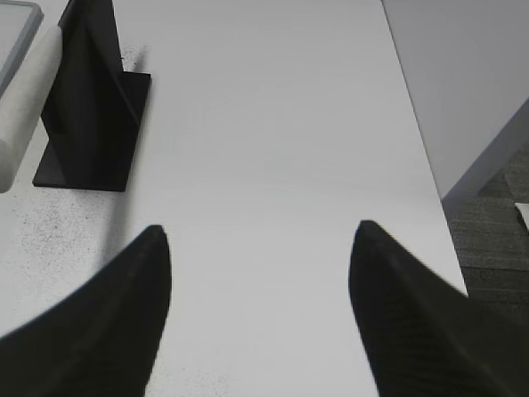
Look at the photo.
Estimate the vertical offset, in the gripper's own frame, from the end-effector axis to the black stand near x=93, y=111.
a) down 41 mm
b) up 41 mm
a)
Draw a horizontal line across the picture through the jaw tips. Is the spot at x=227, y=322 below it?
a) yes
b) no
a)
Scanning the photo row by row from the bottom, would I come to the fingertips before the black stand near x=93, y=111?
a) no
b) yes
b)
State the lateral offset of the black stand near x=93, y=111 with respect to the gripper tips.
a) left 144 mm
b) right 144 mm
a)
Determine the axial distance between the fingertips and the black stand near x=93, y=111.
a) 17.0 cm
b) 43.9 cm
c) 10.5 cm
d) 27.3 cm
d)
